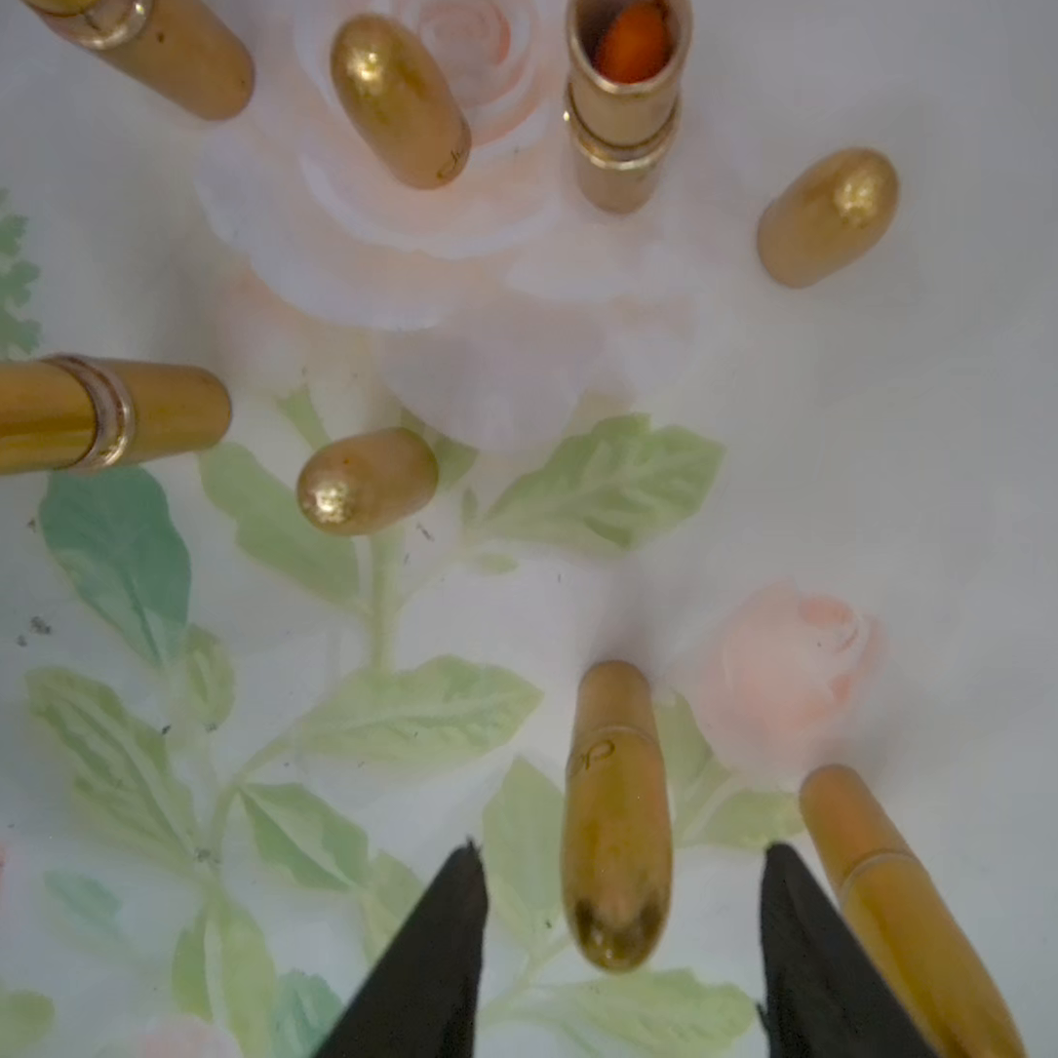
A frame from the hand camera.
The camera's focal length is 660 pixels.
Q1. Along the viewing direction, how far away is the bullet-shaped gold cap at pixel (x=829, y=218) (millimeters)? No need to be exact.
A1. 115 mm.

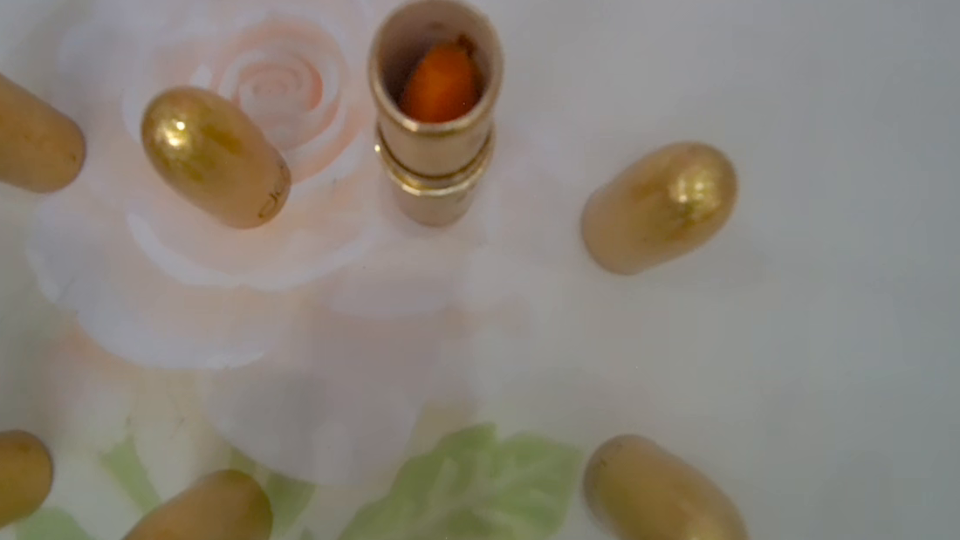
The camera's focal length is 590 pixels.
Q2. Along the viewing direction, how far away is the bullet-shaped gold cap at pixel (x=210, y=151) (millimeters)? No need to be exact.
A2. 97 mm.

